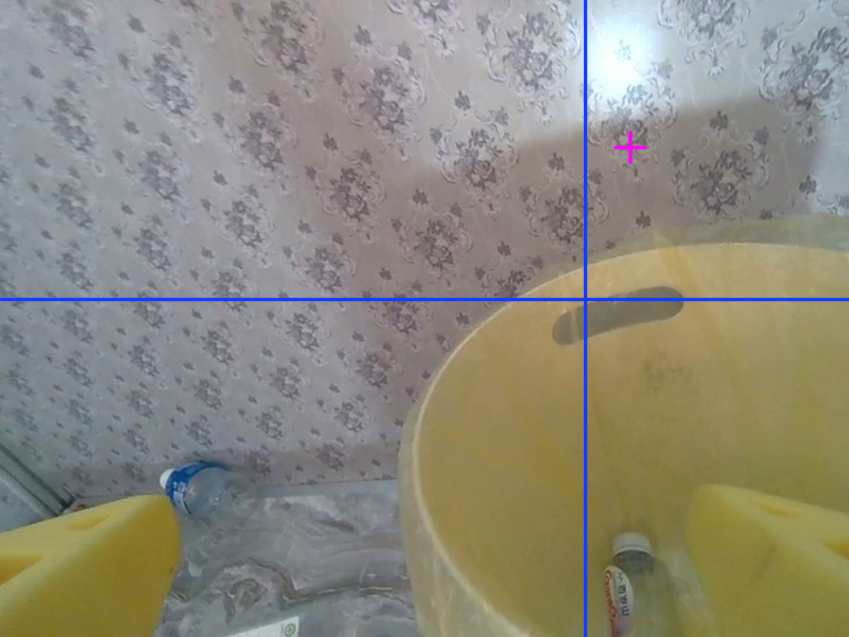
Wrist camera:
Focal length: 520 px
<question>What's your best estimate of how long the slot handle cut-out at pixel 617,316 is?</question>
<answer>0.087 metres.</answer>
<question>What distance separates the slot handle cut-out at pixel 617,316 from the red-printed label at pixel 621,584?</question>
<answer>0.221 metres.</answer>
